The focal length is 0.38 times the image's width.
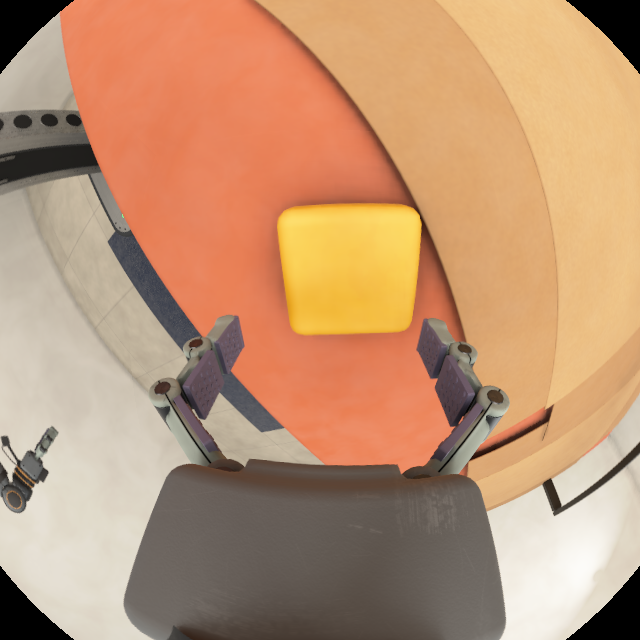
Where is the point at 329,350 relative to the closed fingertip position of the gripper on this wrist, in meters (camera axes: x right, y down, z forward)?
(0.003, 0.023, 0.099)

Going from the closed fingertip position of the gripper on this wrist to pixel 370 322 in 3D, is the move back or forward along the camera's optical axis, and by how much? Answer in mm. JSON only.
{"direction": "forward", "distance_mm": 40}

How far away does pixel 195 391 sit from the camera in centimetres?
9.0

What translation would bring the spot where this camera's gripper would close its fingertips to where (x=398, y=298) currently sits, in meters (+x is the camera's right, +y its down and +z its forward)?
(0.050, -0.023, 0.029)

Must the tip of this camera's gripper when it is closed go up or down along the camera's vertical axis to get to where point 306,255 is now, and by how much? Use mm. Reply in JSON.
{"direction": "up", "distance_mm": 49}

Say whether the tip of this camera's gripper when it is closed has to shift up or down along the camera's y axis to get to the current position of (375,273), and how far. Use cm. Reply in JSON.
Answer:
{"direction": "up", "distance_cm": 3.9}

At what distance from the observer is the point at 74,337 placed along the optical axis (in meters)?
1.046

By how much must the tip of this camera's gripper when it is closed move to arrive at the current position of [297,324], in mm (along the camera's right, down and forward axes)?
(-23, -4, 45)

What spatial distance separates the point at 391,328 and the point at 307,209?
107mm

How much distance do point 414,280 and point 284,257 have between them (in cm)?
9.3

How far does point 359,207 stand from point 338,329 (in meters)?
0.090

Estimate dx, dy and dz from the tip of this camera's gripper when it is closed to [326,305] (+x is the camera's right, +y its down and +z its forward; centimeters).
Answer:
(-0.1, -1.8, 3.4)

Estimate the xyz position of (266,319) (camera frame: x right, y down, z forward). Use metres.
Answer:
(-0.050, 0.000, 0.224)

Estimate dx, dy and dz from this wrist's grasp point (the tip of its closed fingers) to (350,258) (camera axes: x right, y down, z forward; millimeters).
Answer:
(14, -47, 16)

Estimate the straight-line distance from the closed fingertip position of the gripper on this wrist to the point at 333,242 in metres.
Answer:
0.058

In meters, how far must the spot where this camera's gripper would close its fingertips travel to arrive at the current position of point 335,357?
0.108

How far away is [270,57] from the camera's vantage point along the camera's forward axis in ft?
0.340

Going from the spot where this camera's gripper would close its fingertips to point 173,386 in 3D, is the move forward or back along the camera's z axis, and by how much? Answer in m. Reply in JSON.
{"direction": "back", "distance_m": 0.056}

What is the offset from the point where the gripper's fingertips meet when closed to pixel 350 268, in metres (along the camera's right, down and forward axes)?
(0.014, -0.041, 0.019)

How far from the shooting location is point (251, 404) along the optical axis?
1.438 meters
